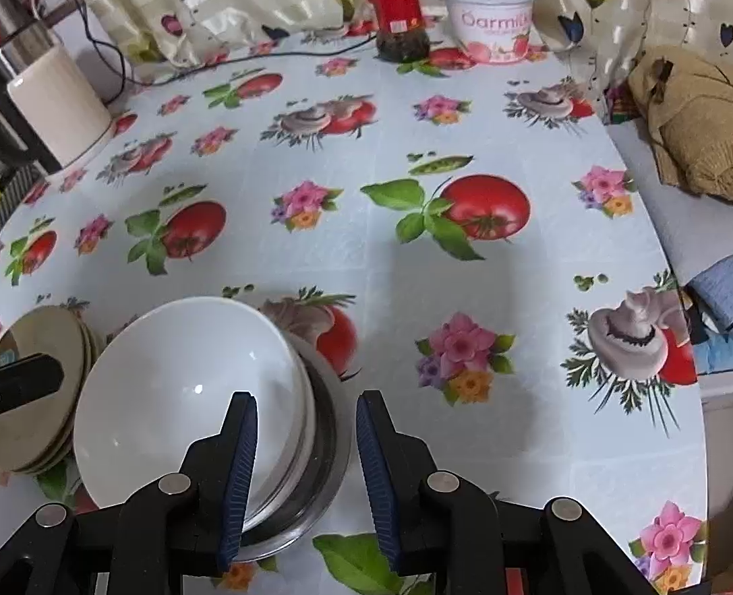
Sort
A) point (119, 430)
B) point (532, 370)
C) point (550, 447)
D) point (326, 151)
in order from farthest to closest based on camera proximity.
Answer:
point (326, 151)
point (532, 370)
point (550, 447)
point (119, 430)

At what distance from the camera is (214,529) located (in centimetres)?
6.4

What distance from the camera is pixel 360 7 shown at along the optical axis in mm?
487

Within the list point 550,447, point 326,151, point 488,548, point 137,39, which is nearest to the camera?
point 488,548

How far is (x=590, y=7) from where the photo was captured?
16.95 inches

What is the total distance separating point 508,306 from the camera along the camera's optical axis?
24.6 cm

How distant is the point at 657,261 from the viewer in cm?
23.3

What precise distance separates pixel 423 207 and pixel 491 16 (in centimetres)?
24.9

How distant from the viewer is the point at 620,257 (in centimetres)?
24.7

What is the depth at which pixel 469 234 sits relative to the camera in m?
0.280

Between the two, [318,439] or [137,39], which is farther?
[137,39]

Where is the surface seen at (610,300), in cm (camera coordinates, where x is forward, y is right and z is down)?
(23.3, 15.8, 0.2)

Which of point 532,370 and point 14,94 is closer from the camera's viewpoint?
point 532,370

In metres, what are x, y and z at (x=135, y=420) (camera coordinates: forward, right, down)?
(0.168, -0.107, 0.059)

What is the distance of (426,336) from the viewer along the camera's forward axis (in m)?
0.246

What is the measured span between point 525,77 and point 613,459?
377 mm

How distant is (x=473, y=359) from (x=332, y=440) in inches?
3.77

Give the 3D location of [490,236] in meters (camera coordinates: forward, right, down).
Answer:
(0.276, 0.086, -0.041)

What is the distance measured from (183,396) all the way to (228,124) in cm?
35.4

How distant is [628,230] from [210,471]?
29.7 cm

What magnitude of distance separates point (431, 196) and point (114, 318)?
0.274 m

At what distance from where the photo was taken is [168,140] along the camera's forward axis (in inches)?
17.33

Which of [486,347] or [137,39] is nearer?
[486,347]
